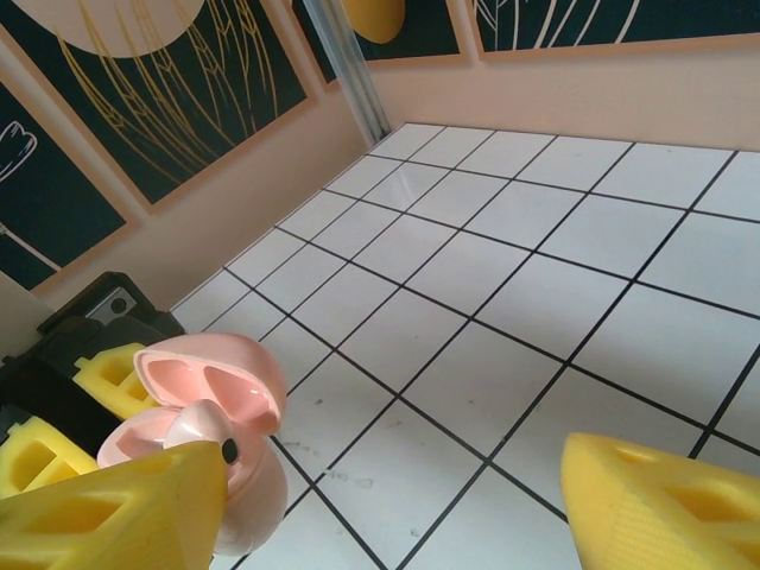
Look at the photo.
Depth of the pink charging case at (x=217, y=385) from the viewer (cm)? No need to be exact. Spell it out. Eleven centimetres
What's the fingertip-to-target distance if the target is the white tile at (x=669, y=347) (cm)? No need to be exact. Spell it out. Thirty-three centimetres
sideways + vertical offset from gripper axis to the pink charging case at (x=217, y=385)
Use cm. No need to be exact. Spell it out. Left by four centimetres; up by zero centimetres
